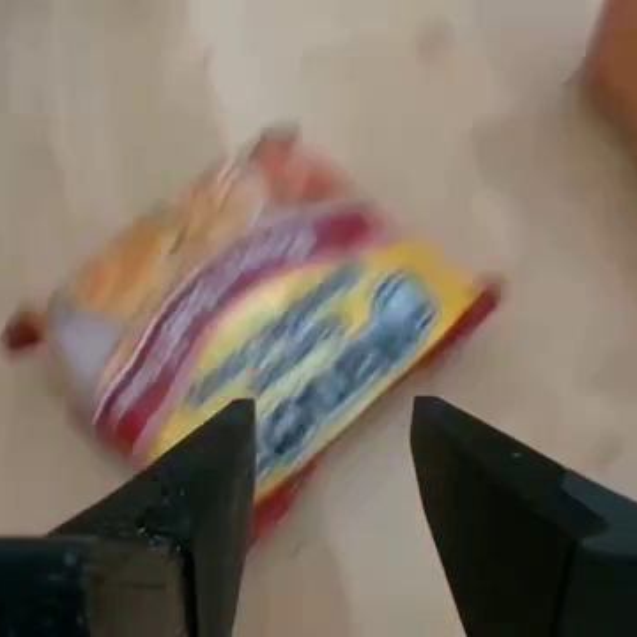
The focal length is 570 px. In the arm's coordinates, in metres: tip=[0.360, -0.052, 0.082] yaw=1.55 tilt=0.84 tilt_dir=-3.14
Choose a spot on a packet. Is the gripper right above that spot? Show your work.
Packet: pixel (260, 294)
Going straight down, the gripper lands at: (316, 502)
Gap right in the image ~ -0.017 m
Gap up in the image ~ 0.058 m
Image right, in the arm's axes = (cos(yaw), sin(yaw)) = (cos(1.55), sin(1.55)) = (0.021, 1.000)
Image up, in the arm's axes = (-sin(yaw), cos(yaw)) = (-1.000, 0.021)
Move = gap right * image right + gap up * image up = -0.017 * (0.021, 1.000) + 0.058 * (-1.000, 0.021) = (-0.058, -0.016) m
Goal = tip + move = (0.360, -0.052) + (-0.058, -0.016) = (0.302, -0.068) m
Length of the move = sqrt((-0.058)**2 + (-0.016)**2) = 0.060 m
Lined up (within 0.02 m)? 0.060 >= 0.02, so no
